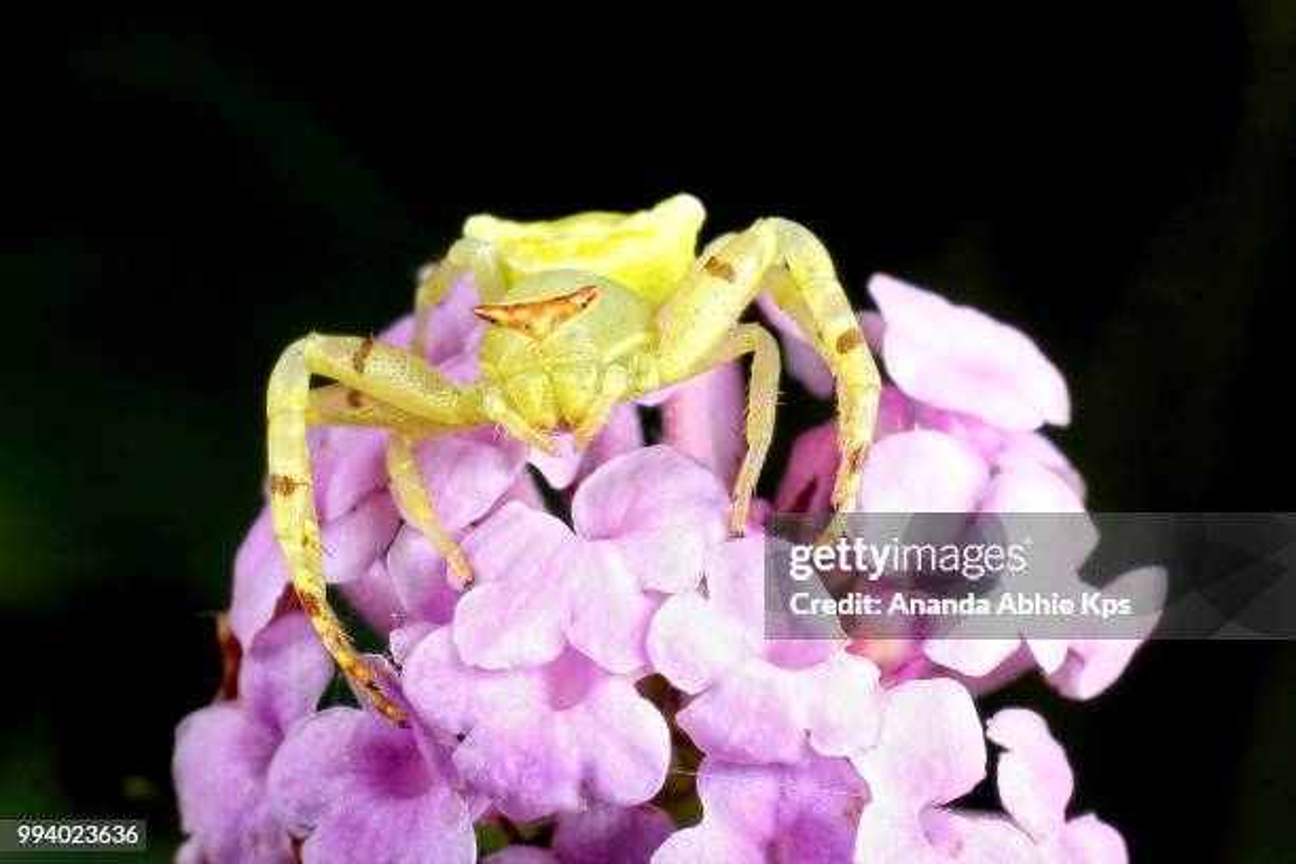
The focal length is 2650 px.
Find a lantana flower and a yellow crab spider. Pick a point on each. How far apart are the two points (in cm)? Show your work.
Lantana flower: pixel (649, 640), depth ~ 6.5 cm
Yellow crab spider: pixel (564, 361), depth ~ 7.1 cm
Difference across the image ~ 0.7 cm
Depth difference = 7.1 - 6.5 = 0.6 cm
Straight-line distance = sqrt(difference across the image**2 + depth difference**2) = sqrt(0.7**2 + 0.6**2) = 0.9 cm
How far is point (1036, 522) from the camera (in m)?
0.071
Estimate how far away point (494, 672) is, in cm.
6.6
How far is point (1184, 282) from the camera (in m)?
0.087
